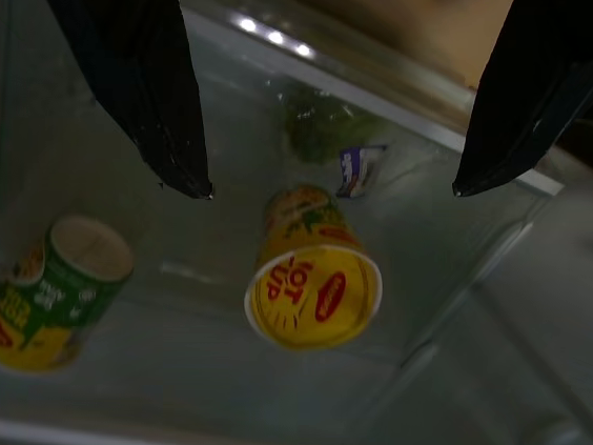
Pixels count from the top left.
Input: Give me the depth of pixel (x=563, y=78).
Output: 6.8 cm from the camera.
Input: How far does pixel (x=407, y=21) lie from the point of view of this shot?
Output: It's about 26.0 cm away.
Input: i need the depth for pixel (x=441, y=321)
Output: Estimated at 36.2 cm.
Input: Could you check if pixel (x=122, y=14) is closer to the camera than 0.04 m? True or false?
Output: False
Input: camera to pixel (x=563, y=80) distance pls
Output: I'd say 6.9 cm.
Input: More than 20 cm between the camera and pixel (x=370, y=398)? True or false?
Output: True
